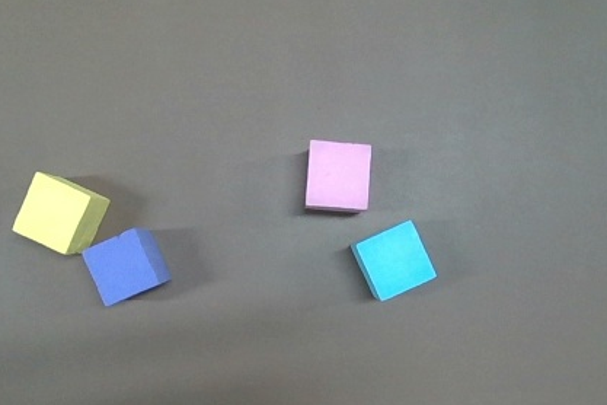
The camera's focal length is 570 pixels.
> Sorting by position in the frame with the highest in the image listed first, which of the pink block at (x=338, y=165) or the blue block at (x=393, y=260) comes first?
the pink block
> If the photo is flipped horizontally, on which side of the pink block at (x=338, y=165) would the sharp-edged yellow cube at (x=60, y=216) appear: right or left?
right
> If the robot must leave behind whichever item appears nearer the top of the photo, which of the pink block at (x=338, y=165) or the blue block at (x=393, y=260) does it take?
the blue block
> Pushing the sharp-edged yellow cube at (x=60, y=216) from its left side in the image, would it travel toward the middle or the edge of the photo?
the middle
